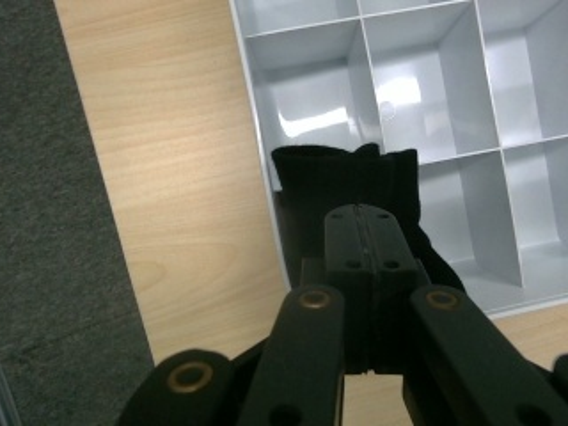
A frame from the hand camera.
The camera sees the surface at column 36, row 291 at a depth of 86 cm.
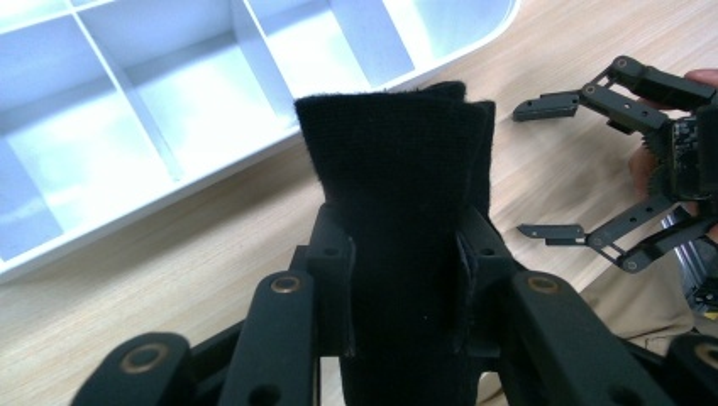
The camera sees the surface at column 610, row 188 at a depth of 30 cm.
